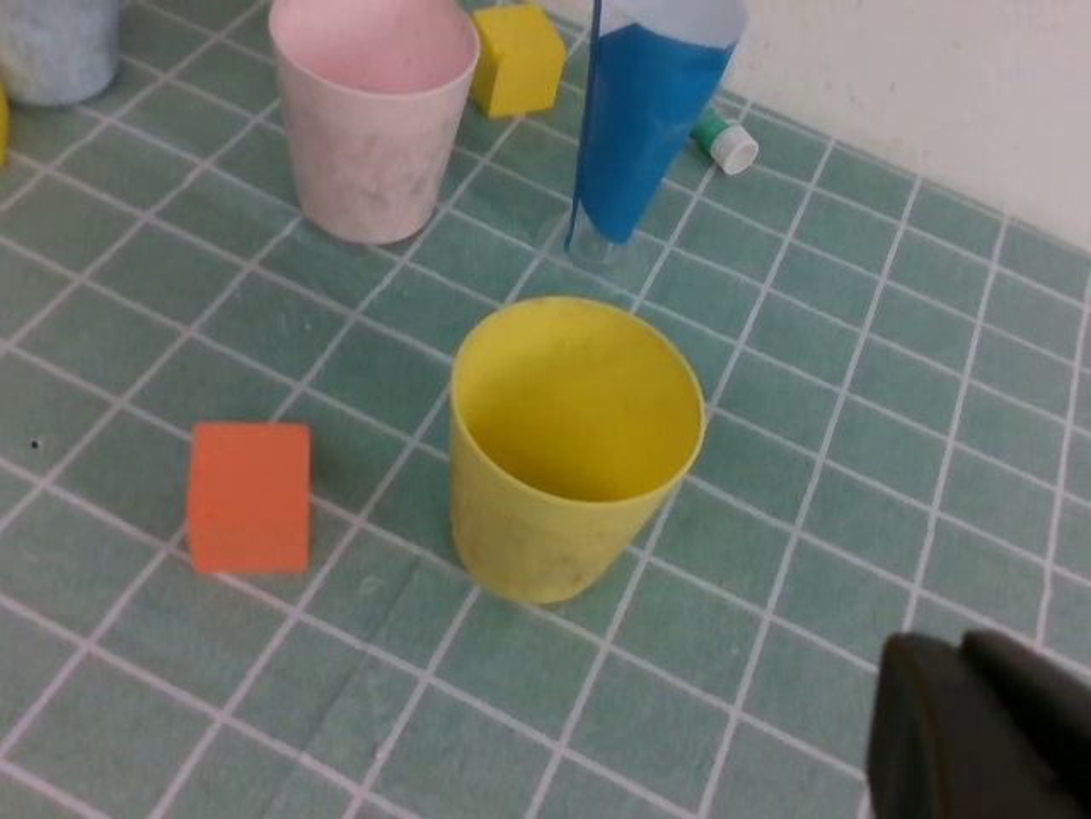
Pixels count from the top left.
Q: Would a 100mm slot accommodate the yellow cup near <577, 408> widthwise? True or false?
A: true
